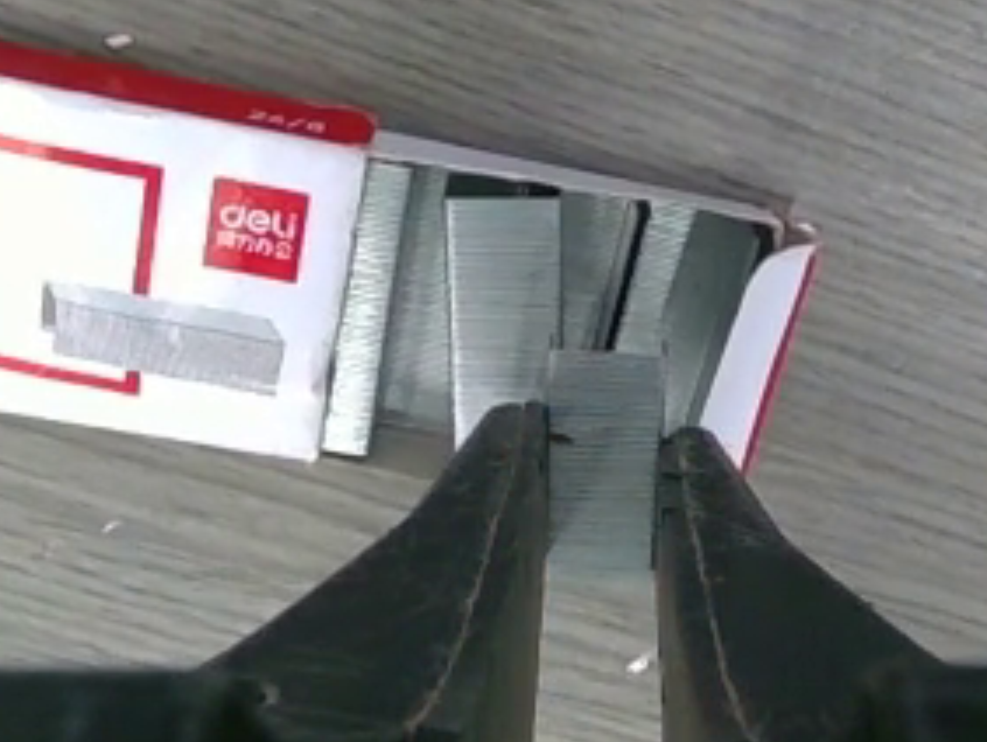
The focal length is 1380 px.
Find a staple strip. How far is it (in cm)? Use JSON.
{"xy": [358, 355], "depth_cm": 15.1}
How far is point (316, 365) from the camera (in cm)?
14.9
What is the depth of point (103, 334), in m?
0.147
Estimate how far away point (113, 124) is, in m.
0.139
